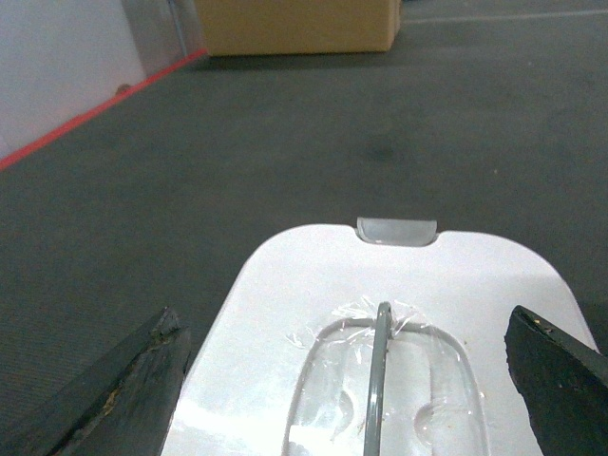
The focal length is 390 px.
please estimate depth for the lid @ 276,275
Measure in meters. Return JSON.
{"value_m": 0.290}

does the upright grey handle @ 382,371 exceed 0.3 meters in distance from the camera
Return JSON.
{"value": false}

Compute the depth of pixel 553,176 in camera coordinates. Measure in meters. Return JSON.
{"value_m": 0.385}

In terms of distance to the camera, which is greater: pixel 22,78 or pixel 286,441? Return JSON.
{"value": "pixel 22,78"}

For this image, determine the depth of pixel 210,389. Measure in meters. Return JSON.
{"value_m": 0.222}

